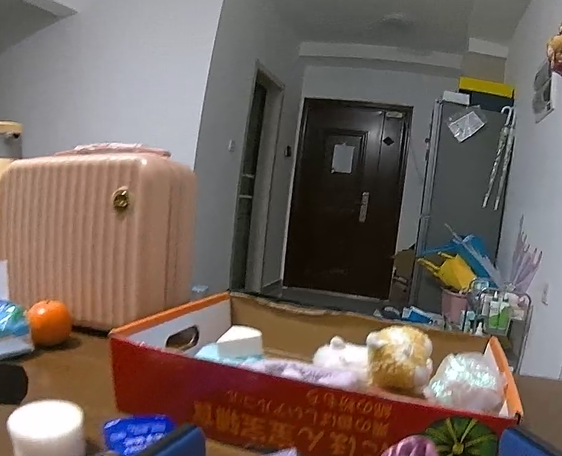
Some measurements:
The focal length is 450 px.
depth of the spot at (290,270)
about 499.6 cm
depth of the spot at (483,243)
about 253.3 cm
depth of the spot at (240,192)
about 393.6 cm
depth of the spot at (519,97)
about 260.3 cm
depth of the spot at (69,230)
about 55.9 cm
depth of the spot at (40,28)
about 323.2 cm
